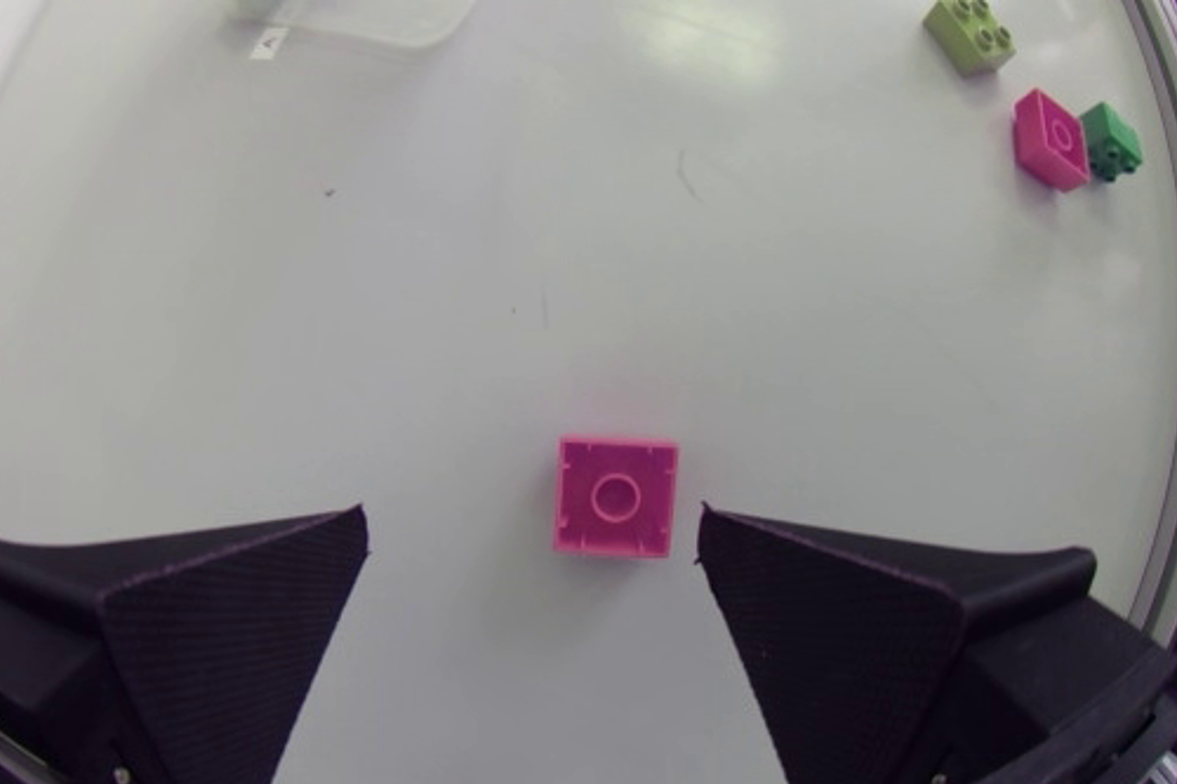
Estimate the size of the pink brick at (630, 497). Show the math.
Actual size ≈ 3.1 cm
Opposite edges: (559, 493), (674, 501)
Size in the image = √((674 − 559)² + (501 − 493)²) = 115 px
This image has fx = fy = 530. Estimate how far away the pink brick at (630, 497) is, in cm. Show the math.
Depth = focal length × actual size / size in the image = 530 × 3.1 / 115 = 14.3 cm
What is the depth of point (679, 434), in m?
0.157
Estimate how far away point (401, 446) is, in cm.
16.9
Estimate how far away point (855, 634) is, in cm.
5.3
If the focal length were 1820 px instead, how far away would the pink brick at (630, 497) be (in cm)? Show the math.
Depth = focal length × actual size / size in the image = 1820 × 3.1 / 115 = 49.1 cm
